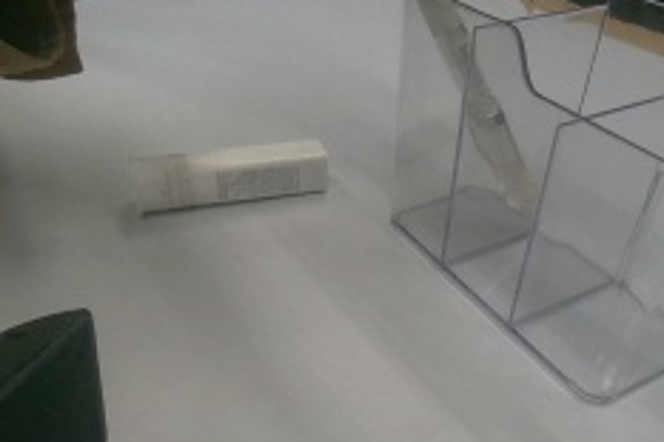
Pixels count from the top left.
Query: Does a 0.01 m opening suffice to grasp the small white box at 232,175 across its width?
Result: no
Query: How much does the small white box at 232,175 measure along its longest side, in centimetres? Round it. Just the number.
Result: 9
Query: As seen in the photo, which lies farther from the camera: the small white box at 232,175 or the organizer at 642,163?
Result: small white box
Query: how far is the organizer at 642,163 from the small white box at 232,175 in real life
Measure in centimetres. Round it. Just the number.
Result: 18
